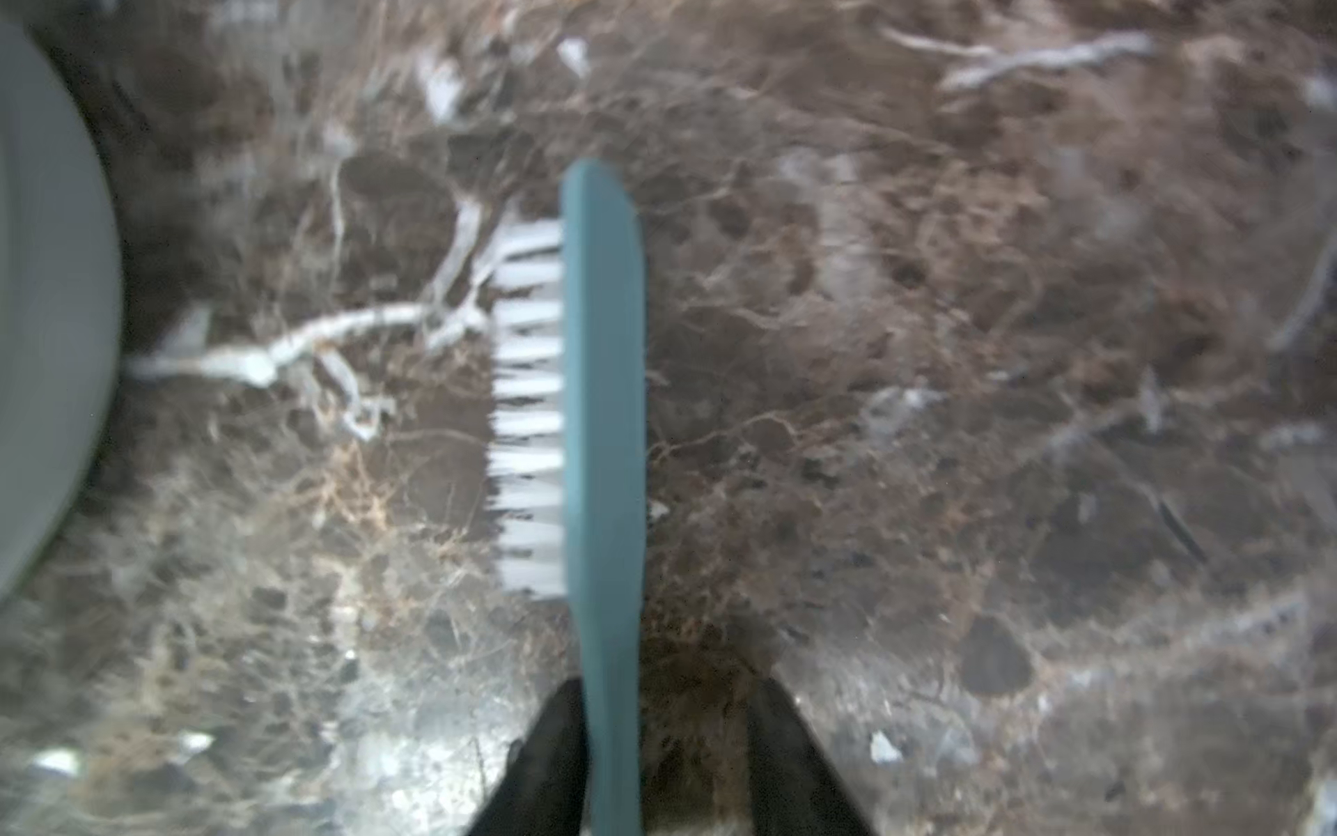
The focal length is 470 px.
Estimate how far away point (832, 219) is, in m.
0.11
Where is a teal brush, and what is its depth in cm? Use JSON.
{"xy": [573, 483], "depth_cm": 8.6}
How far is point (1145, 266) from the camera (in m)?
0.10
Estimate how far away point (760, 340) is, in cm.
10.5
